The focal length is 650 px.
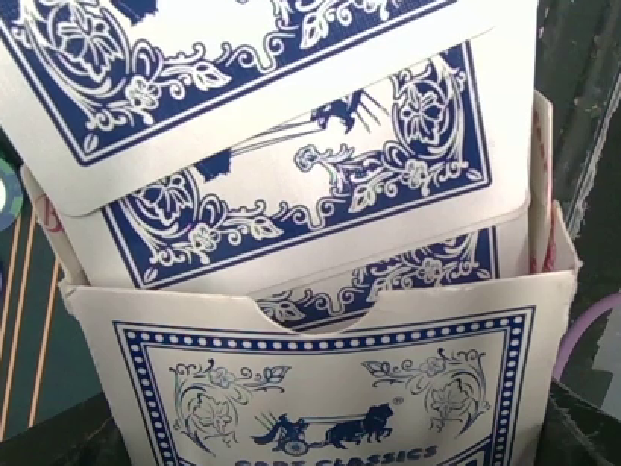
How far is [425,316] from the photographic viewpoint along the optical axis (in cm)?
8.0

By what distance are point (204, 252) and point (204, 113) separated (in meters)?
0.018

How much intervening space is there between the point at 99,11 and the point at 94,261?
31 millimetres

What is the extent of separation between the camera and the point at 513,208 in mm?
90

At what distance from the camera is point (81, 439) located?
92 millimetres

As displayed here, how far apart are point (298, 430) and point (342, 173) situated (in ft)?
0.119

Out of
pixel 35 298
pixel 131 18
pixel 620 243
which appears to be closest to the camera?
pixel 131 18

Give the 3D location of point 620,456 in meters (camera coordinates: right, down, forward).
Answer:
(0.039, 0.028, 0.078)

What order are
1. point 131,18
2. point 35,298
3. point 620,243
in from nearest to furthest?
point 131,18 → point 35,298 → point 620,243

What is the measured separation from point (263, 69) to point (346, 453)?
0.171ft

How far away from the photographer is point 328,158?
0.084m

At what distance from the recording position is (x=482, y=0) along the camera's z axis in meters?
0.080

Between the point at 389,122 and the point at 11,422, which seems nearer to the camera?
the point at 389,122

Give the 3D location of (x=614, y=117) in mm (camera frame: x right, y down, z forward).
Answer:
(167, -64, 344)

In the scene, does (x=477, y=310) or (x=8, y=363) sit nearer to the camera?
(x=477, y=310)

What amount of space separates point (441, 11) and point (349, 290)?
0.128 ft

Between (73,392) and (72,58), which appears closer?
(72,58)

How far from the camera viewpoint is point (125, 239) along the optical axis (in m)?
0.086

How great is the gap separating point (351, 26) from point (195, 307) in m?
0.039

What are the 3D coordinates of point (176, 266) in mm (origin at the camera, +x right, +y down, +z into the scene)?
(-17, 4, 88)

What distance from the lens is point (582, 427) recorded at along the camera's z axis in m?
0.087

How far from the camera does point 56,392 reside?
34.3 cm

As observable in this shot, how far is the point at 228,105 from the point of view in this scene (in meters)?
0.081
